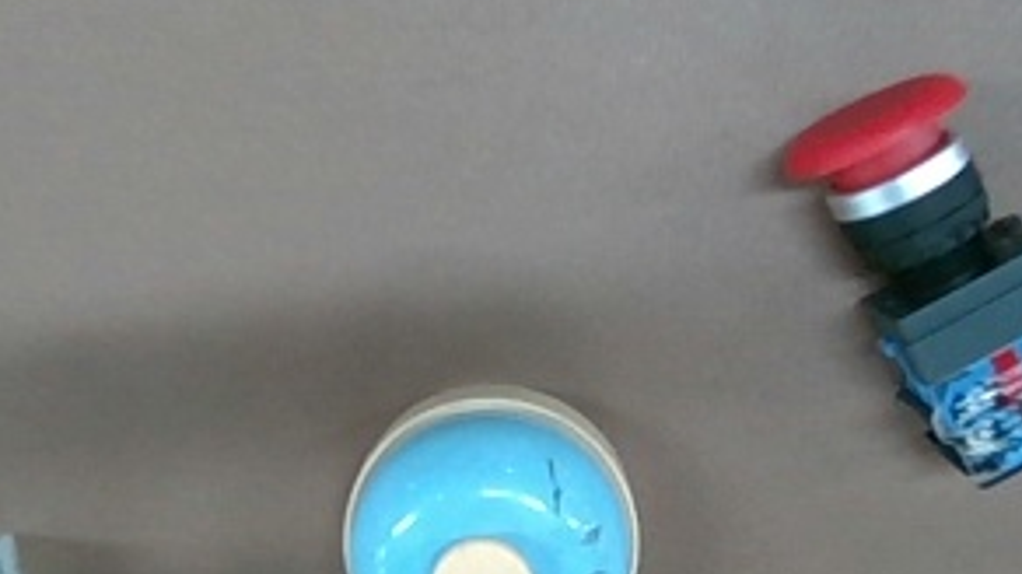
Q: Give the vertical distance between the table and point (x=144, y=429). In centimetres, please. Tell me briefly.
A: Its height is 0.0 cm.
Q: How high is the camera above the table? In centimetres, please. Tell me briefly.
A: The camera is at 29.5 cm.
